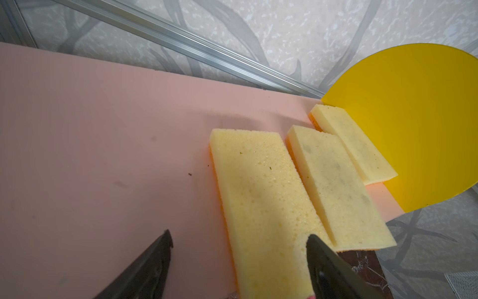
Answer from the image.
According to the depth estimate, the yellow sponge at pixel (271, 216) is 11 cm from the camera.
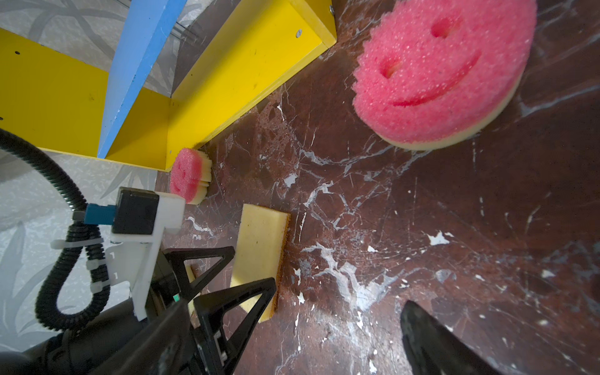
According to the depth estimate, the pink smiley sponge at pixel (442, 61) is 13 cm from the camera.
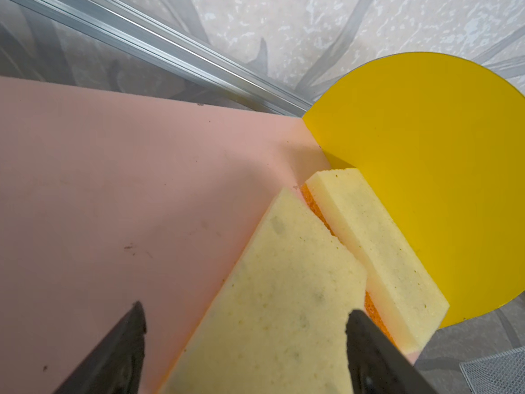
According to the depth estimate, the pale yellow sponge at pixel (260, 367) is 11 cm from the camera.
